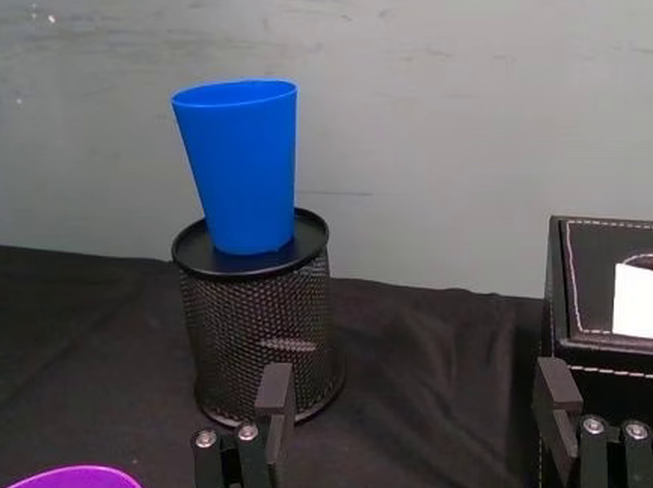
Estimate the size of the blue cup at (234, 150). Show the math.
Physical span ~ 9.4 cm
Opposite edges: (234, 82), (234, 253)
Span in pixels = 253 - 82 = 171 px
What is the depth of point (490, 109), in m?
0.691
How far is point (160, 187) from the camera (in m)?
0.840
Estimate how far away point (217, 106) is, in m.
0.269
